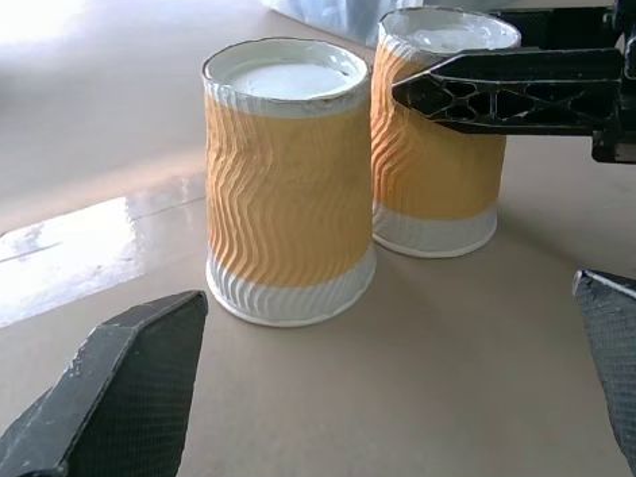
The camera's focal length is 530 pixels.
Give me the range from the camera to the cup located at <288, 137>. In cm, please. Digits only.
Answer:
16.9
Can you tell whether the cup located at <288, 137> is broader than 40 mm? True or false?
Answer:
True.
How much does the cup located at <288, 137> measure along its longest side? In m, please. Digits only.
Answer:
0.105
